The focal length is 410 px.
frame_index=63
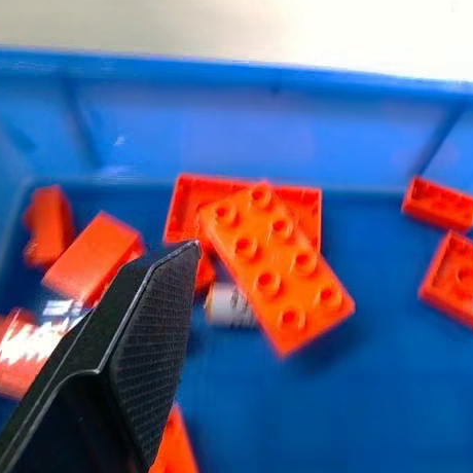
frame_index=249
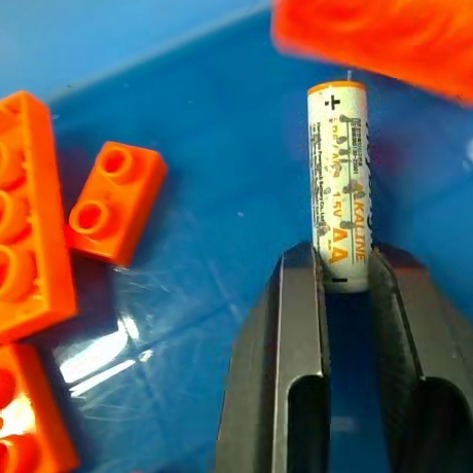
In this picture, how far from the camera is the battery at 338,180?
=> 98 millimetres
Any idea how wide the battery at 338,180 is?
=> 14 millimetres
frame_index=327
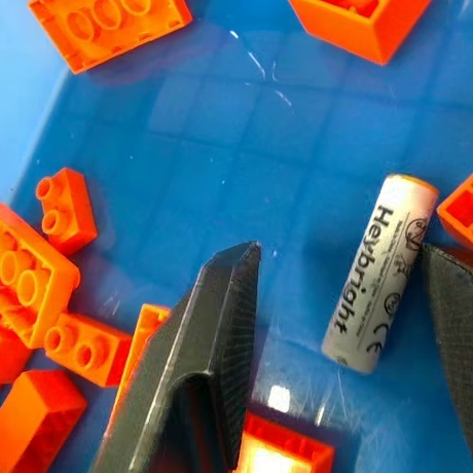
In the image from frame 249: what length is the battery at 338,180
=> 52 millimetres
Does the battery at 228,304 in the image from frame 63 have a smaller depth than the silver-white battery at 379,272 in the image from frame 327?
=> No
